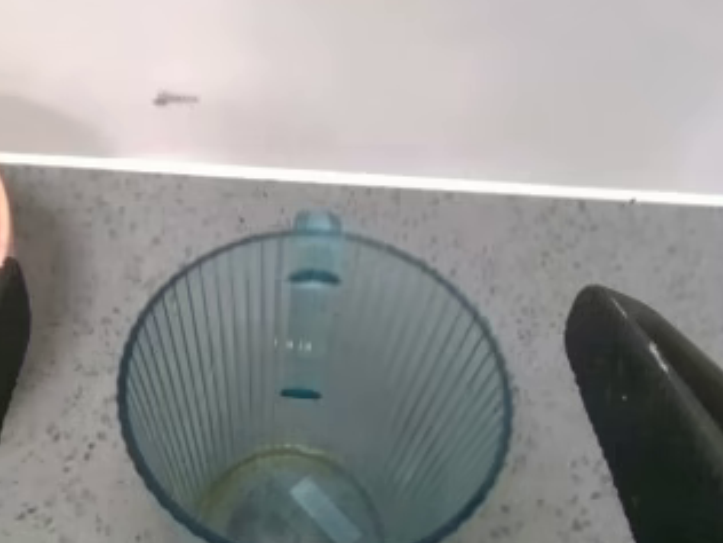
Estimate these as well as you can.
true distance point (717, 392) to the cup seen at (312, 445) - 171 mm
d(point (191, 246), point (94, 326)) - 56 mm
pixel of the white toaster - not in view
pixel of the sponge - no sponge in this image
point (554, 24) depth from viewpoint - 303 mm
